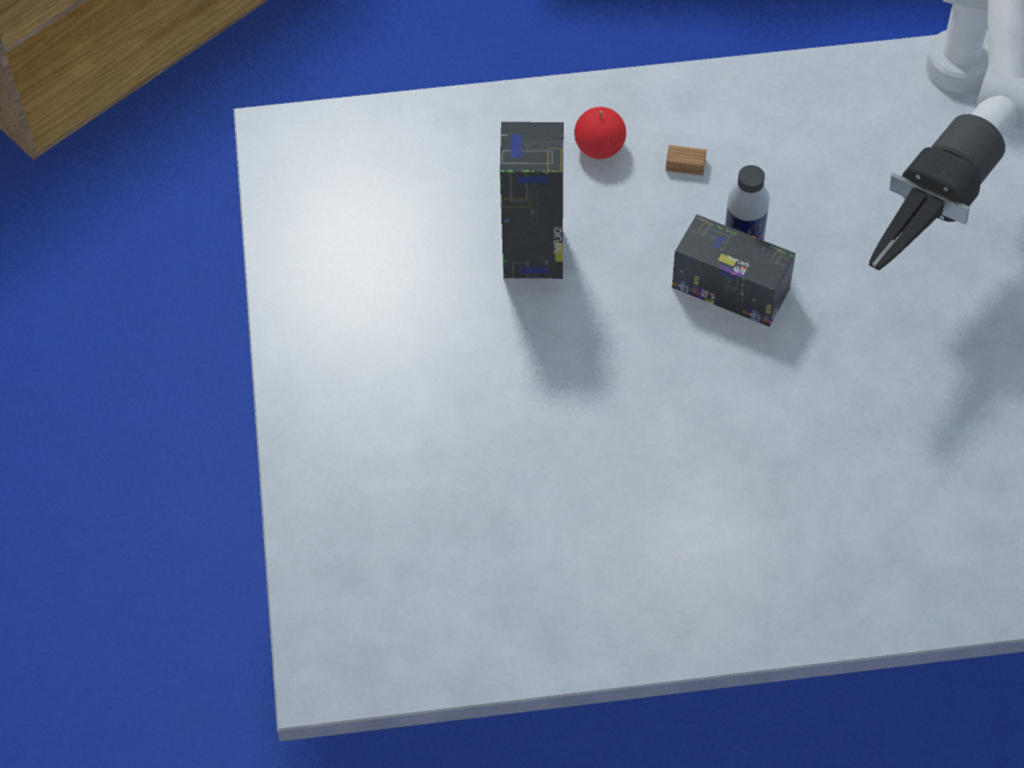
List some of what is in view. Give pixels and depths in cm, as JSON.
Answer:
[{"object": "box", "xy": [532, 199], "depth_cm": 237.9}]

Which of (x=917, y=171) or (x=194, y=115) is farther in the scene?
(x=194, y=115)

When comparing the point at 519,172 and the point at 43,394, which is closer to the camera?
the point at 519,172

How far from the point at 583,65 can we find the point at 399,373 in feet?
4.20

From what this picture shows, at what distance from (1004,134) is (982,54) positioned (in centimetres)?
25.7

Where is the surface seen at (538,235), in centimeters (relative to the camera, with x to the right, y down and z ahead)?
(3.0, -16.7, 243.5)

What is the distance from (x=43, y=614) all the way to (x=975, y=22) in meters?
1.51

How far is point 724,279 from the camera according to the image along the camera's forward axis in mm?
2432

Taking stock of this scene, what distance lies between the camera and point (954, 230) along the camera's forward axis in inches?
99.77

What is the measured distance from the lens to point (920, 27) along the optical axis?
3.62 meters

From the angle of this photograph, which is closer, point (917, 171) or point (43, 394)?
point (917, 171)

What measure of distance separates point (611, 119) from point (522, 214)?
8.94 inches

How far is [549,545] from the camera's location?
2318mm

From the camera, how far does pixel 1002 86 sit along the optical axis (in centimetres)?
241.9

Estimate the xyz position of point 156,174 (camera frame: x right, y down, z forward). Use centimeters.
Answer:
(-57.0, -33.6, 347.6)

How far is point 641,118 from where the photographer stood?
8.636ft

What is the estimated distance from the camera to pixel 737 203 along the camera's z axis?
243.8 centimetres

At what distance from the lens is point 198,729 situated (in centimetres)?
295.7
